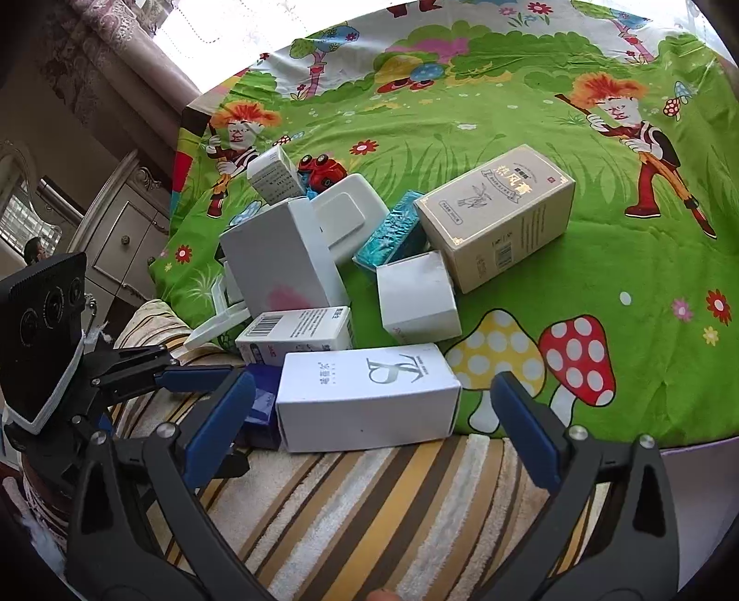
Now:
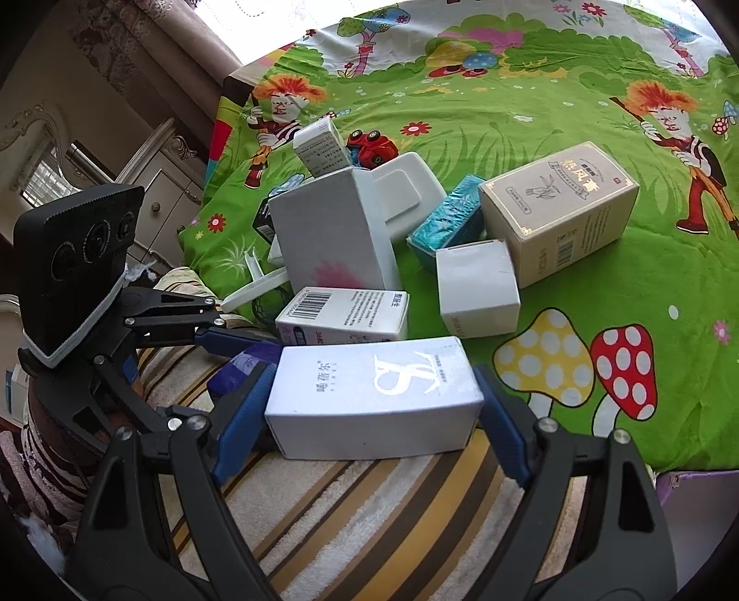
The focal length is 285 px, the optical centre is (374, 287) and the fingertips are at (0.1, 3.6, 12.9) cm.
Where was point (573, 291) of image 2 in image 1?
[517, 290]
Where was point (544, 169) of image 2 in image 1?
[476, 178]
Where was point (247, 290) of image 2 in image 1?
[213, 325]
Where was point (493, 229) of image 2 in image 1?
[432, 240]
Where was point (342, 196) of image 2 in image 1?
[282, 227]
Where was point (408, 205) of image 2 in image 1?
[353, 226]
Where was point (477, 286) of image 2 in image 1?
[415, 297]
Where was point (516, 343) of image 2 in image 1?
[464, 345]
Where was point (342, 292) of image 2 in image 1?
[292, 313]
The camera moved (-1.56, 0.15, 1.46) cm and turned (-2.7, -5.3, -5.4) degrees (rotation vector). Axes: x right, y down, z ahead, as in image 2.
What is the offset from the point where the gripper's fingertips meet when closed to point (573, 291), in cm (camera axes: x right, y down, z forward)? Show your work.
In image 1: (517, 290)
Lens distortion: too large to triangulate
Depth ≈ 14.7 cm
Right of the camera ≈ 12.6 cm
Down from the camera ≈ 0.3 cm
From the fingertips = (right, down, depth) − fingertips = (12.6, 0.3, 14.7) − (0.1, 3.6, 12.9) = (12.5, -3.3, 1.8) cm
Is that point where the fingertips would close? no
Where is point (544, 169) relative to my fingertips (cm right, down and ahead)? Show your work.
In image 1: (476, 178)
Lens distortion: too large to triangulate
Depth ≈ 13.7 cm
Right of the camera ≈ 10.1 cm
Down from the camera ≈ -7.0 cm
From the fingertips = (right, down, depth) − fingertips = (10.1, -7.0, 13.7) − (0.1, 3.6, 12.9) = (10.0, -10.6, 0.8) cm
Is that point where the fingertips would close? no
